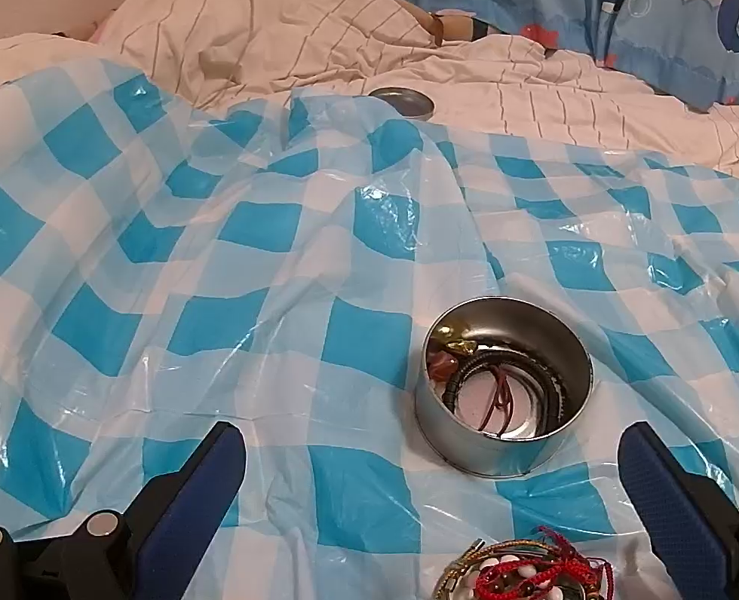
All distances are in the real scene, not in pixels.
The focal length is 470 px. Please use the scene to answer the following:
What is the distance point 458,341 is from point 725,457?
206 mm

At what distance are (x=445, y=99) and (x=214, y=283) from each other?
0.552m

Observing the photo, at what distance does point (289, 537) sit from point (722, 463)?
11.00 inches

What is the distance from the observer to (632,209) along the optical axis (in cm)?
45.1

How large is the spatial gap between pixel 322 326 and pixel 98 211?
20.5cm

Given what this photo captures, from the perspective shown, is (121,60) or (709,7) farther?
(709,7)

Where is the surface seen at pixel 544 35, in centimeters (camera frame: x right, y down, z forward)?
(39.2, -62.2, 89.9)

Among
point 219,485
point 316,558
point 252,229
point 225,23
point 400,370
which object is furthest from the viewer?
point 225,23

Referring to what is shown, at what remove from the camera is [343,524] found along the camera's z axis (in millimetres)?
219

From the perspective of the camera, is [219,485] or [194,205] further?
[194,205]

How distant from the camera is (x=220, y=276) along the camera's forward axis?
31.3cm

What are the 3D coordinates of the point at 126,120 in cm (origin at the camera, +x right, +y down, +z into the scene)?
(-23.3, -16.4, 37.0)

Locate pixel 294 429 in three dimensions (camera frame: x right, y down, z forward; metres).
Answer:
(-0.041, 0.069, 0.241)

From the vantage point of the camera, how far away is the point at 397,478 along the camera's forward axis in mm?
233

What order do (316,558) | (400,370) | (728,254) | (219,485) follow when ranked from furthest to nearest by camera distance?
(728,254) → (400,370) → (316,558) → (219,485)

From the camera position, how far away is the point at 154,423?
0.228 meters

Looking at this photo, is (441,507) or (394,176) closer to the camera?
(441,507)

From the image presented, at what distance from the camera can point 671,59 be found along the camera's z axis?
81.0cm

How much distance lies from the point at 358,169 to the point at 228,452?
356mm

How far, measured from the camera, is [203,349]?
257 millimetres

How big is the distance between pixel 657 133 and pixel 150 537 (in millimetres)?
883

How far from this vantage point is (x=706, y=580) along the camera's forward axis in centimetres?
5.5

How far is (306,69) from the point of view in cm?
73.9
